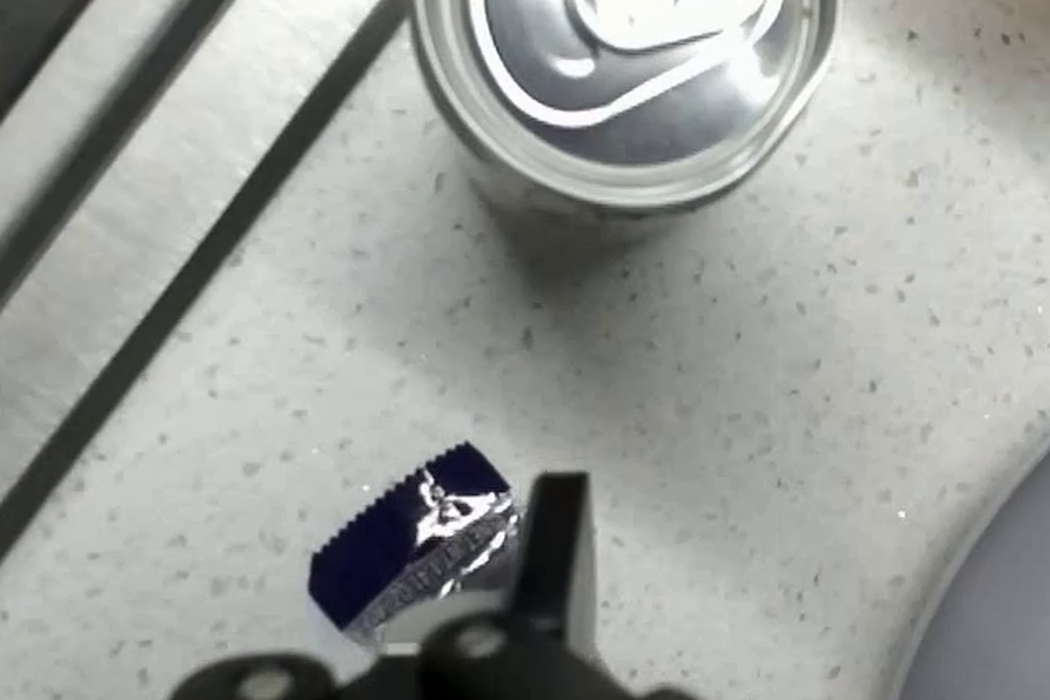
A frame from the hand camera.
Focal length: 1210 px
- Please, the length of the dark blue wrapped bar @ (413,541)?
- ~4.5 centimeters
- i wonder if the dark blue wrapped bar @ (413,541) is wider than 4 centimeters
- No
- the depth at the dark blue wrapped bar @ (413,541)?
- ~24.8 centimeters
